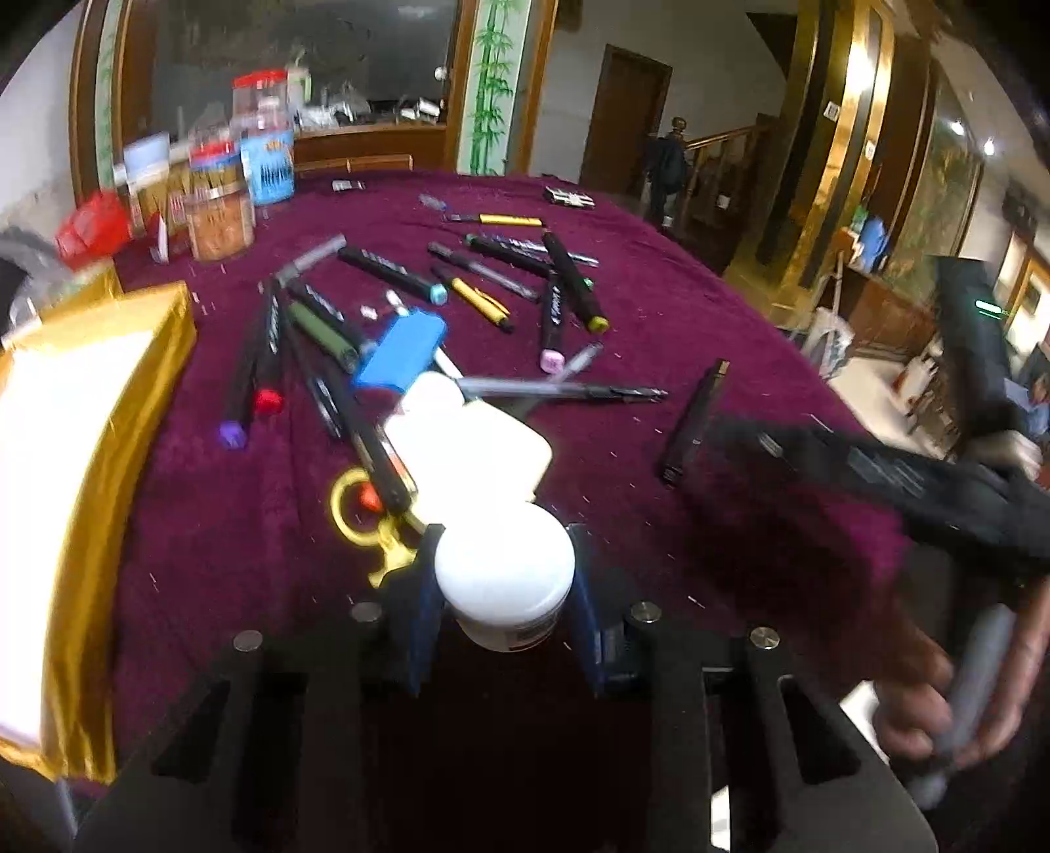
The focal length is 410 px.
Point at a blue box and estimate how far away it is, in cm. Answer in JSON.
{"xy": [400, 350], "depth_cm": 21.0}
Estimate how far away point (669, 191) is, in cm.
269.6
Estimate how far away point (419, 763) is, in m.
0.10
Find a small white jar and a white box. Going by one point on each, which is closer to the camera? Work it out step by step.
Small white jar: at (504, 584), depth ≈ 9.2 cm
White box: at (469, 453), depth ≈ 17.2 cm
Depths: 9.2 < 17.2
Answer: small white jar
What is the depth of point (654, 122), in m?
3.56
